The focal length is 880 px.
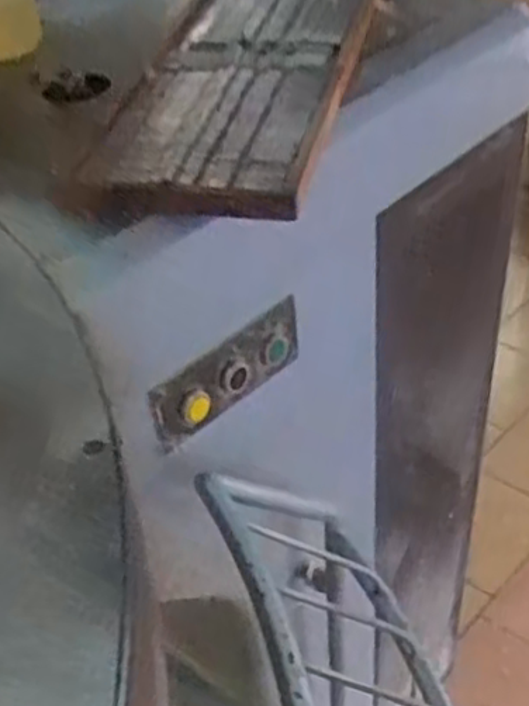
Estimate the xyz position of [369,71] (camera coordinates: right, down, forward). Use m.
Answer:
(0.091, -0.237, 0.812)

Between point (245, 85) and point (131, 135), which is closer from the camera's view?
point (131, 135)

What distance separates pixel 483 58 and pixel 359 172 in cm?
14.9

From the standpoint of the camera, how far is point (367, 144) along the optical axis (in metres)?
0.842

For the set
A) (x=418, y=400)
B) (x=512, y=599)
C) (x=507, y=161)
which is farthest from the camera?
(x=512, y=599)

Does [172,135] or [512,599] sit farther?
[512,599]

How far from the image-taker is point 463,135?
0.917 metres

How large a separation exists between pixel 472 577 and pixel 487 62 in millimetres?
1220

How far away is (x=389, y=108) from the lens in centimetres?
81.8

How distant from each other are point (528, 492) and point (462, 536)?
2.513 ft

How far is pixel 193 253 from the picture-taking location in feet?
2.803

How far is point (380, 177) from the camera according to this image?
0.882 m

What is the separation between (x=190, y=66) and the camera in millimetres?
779

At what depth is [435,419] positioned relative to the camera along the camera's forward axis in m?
1.118

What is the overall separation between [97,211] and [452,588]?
0.972 meters

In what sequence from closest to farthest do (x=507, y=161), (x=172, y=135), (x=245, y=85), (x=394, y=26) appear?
(x=172, y=135)
(x=245, y=85)
(x=394, y=26)
(x=507, y=161)

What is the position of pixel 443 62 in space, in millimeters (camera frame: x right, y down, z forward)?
(160, -251, 835)

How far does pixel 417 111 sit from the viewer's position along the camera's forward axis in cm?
84.1

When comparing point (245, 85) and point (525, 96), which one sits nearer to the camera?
point (245, 85)

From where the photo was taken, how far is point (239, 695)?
1.136 m

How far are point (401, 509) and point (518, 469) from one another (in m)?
1.018

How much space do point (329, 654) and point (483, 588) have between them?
0.888m

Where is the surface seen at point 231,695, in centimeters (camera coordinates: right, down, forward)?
(-4.5, 46.6, 114.3)
